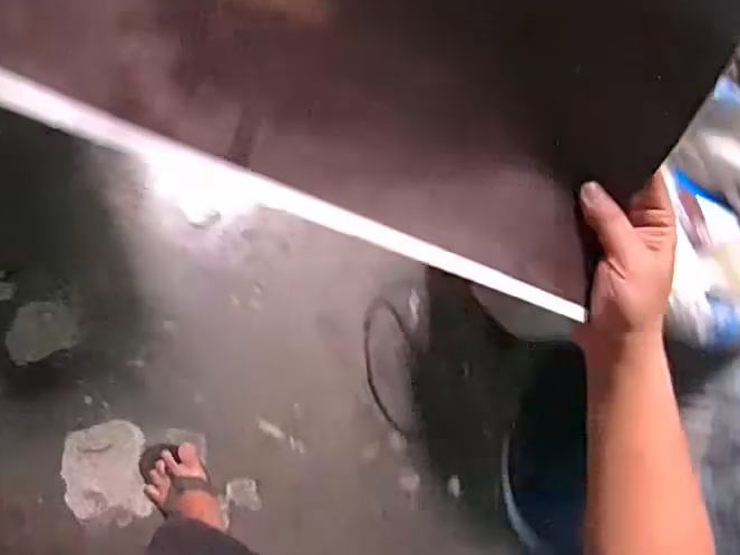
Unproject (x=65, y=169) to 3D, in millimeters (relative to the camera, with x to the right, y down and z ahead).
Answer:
(-563, -196, 1184)

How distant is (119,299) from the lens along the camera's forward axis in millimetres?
1219

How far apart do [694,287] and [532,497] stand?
692 mm

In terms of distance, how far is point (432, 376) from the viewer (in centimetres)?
138.5

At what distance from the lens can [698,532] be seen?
16.05 inches

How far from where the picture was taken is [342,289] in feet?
4.521

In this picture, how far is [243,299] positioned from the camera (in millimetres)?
1324

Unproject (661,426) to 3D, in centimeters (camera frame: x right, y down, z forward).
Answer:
(19.5, 10.0, 42.0)

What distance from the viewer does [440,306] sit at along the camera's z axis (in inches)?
54.39

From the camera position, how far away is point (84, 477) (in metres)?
1.169

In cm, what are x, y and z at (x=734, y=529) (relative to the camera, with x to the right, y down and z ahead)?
(50.2, 34.1, 78.8)

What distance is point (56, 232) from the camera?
118.2cm

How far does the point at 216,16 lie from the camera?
1.221ft
